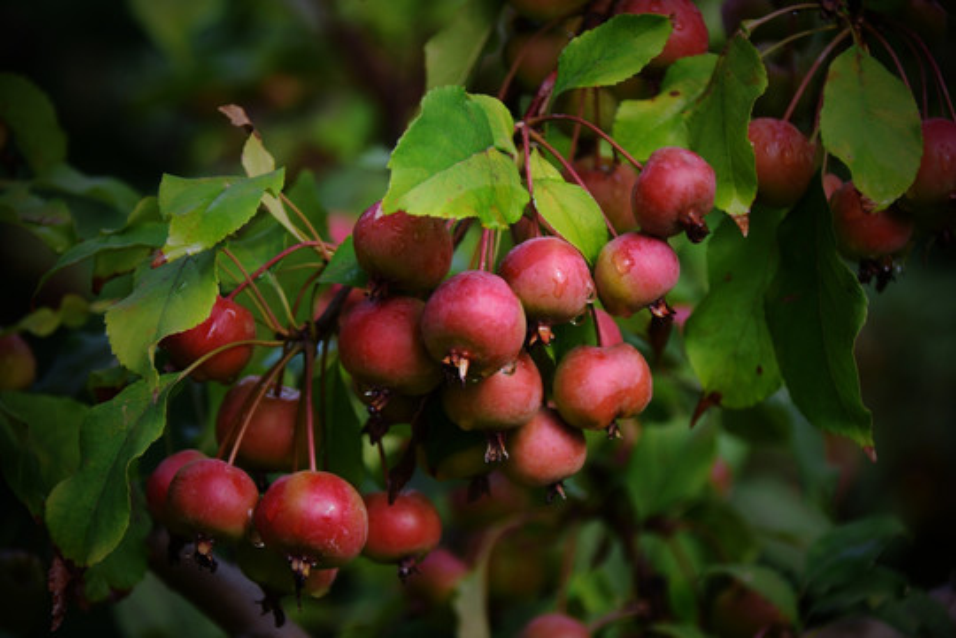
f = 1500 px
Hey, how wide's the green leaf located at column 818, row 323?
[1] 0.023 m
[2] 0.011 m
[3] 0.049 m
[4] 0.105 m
1

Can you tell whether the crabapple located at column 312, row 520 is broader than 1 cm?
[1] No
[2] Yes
2

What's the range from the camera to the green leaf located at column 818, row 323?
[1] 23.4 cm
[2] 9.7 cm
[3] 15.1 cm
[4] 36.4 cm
4

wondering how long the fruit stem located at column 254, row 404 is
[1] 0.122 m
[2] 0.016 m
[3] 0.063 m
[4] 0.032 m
4

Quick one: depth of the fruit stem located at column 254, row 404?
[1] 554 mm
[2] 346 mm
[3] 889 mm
2

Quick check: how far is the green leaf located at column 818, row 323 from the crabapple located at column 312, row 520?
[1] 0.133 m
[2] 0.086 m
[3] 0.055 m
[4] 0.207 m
1

